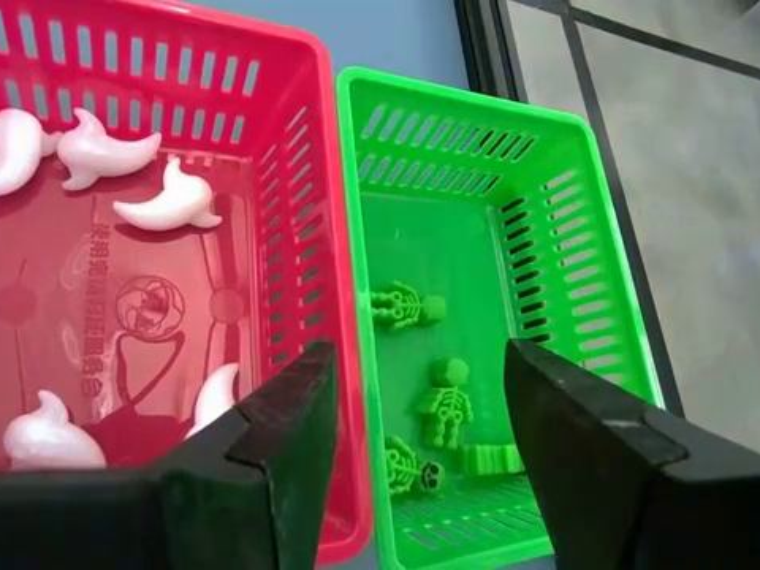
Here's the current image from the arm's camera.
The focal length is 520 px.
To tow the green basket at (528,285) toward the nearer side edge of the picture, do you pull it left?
no
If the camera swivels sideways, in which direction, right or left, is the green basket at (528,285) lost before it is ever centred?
left
